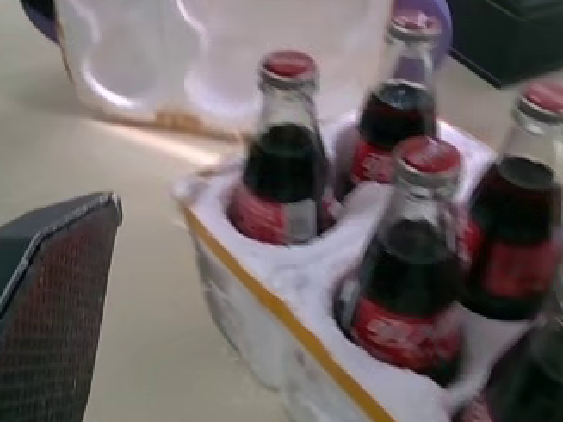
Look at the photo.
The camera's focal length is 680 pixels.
sensor-to-point at (78, 271) distance (centimetres): 8
sensor-to-point at (367, 248) distance (centimetres): 28
sensor-to-point at (250, 348) distance (centimetres): 38
sensor-to-point at (403, 193) distance (centimetres): 27
